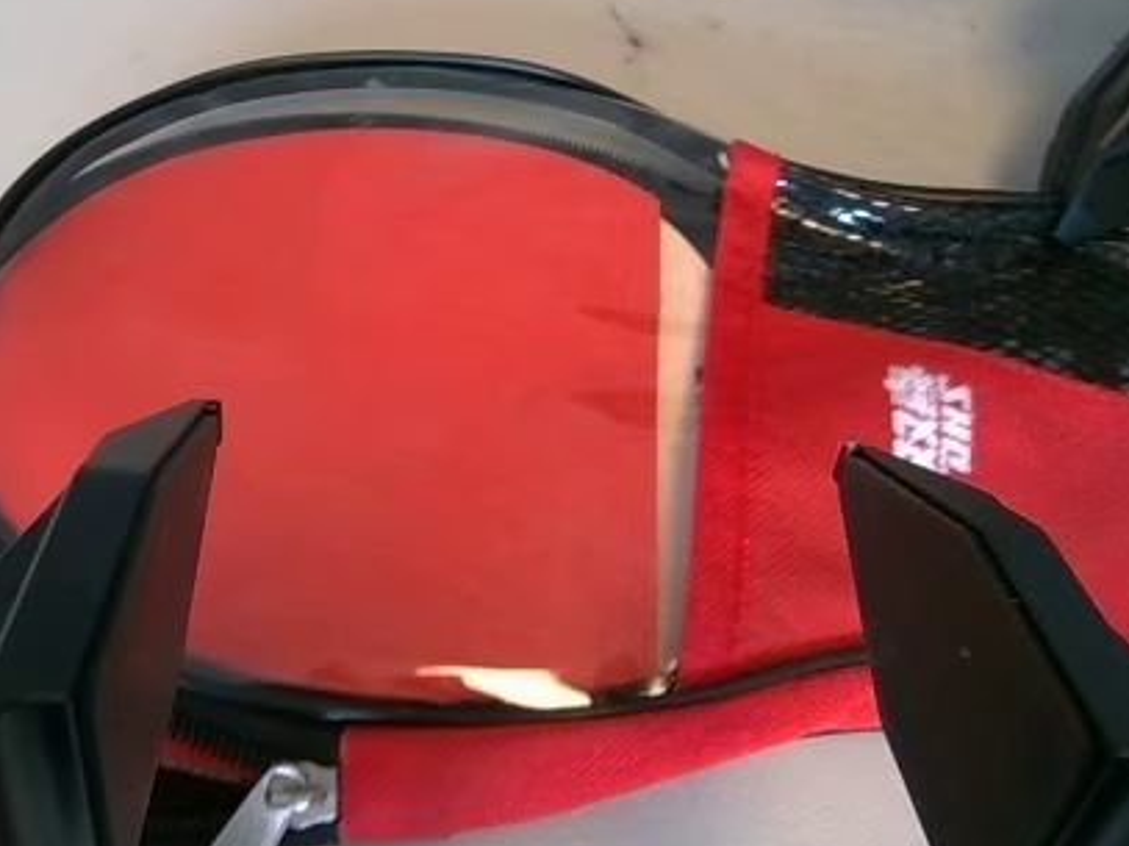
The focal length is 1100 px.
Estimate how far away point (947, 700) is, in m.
0.099
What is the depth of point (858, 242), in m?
0.228
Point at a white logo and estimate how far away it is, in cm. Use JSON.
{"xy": [933, 409], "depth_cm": 20.5}
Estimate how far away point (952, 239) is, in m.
0.228
